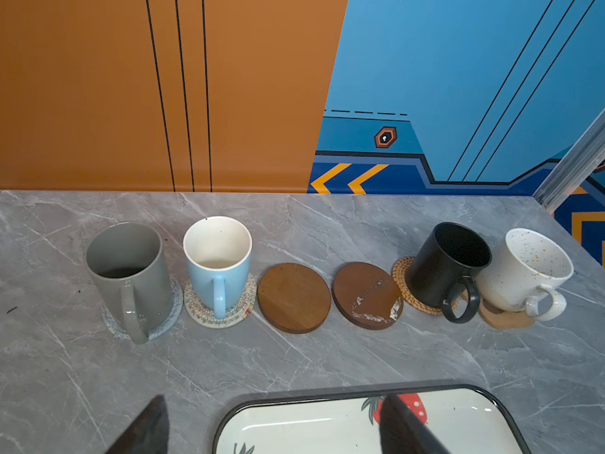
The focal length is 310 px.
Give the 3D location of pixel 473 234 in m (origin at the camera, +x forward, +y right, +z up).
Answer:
(0.477, 0.247, -0.011)

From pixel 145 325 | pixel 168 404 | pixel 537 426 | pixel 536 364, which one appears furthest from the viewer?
pixel 536 364

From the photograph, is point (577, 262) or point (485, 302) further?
point (577, 262)

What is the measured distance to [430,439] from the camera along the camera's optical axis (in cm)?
7.4

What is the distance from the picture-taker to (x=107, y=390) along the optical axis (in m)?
0.332

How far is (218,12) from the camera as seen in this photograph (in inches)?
16.99

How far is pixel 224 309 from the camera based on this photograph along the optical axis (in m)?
0.333

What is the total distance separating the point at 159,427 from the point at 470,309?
0.432m

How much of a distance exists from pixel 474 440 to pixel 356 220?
35.7cm

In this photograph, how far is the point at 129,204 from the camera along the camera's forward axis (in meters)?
0.533

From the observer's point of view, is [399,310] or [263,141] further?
[263,141]

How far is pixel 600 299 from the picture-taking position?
22.95 inches

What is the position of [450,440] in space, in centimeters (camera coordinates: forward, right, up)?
(36.9, 17.1, -23.4)

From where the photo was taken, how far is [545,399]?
17.00 inches

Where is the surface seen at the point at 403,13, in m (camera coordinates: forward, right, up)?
(0.485, 0.147, 0.296)

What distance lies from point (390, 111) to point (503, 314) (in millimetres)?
370

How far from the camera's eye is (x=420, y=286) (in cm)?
48.4

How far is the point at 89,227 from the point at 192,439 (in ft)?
1.175

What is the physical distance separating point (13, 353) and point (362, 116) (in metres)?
0.615

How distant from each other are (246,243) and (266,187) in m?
0.277

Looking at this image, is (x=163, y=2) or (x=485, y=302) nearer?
(x=163, y=2)

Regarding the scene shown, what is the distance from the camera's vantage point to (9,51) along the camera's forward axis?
1.323 ft

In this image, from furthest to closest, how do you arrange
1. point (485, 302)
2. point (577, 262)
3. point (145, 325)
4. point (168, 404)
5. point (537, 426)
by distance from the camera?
point (577, 262)
point (485, 302)
point (537, 426)
point (145, 325)
point (168, 404)
